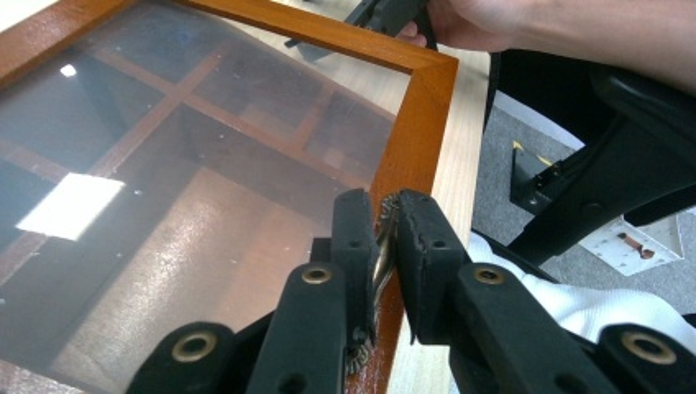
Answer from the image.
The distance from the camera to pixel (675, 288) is one hundred forty-nine centimetres.
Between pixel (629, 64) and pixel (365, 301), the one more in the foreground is pixel (365, 301).
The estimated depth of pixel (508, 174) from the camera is one hundred forty-seven centimetres.
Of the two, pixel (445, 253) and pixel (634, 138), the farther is pixel (634, 138).
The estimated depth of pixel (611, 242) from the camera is one hundred thirty-one centimetres.
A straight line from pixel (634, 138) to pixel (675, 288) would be one hundred sixty-five centimetres long.
